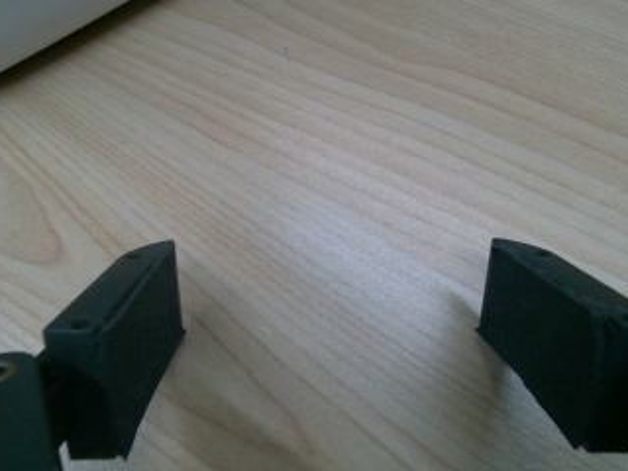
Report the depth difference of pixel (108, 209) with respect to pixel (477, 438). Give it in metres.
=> 0.025
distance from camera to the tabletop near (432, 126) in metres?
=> 0.140
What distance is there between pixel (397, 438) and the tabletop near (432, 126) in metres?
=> 0.094
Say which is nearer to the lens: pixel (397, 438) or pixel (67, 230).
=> pixel (397, 438)
